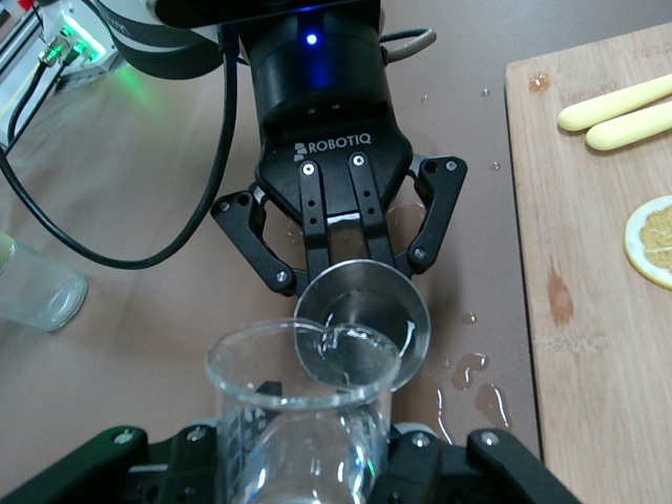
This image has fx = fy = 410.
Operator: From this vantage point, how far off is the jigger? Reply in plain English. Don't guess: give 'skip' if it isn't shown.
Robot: The camera is 16.6 centimetres from the jigger.
